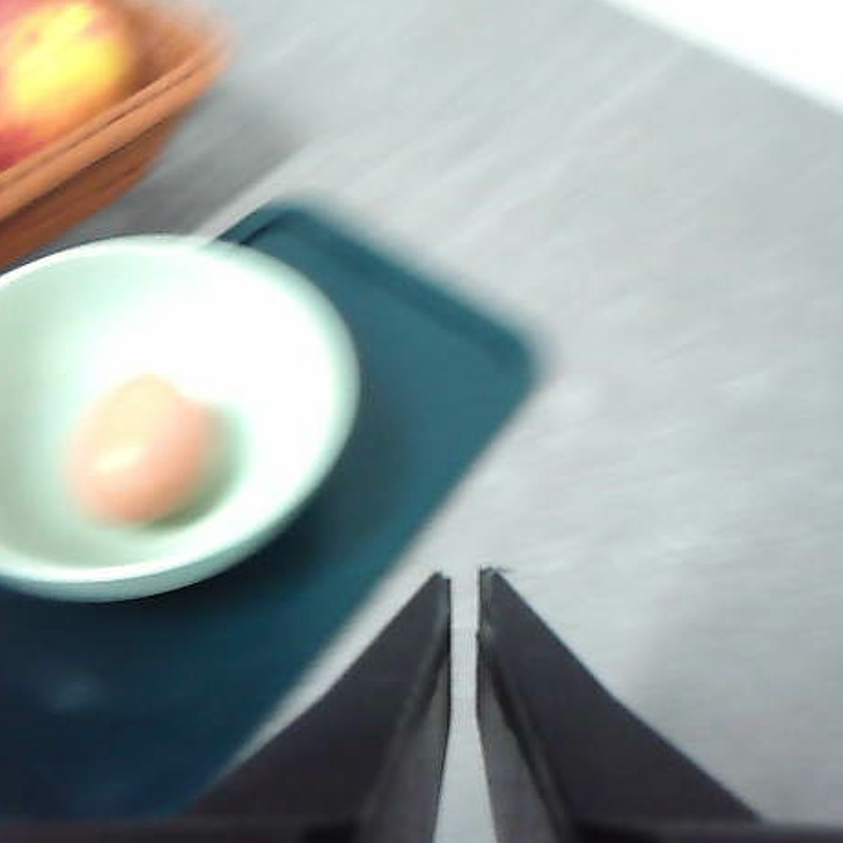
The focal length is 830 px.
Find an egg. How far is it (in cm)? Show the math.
Location: (143, 440)
Endpoints: (99, 518), (182, 392)
Size in the image = sqrt((182 - 99)^2 + (518 - 392)^2) = 151 px
Physical size ≈ 4.9 cm
Distance = focal length * physical size / size in the image = 830 * 4.9 / 151 = 26.9 cm
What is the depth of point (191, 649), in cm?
28.0
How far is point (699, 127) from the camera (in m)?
0.51
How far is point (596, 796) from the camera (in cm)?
7.0
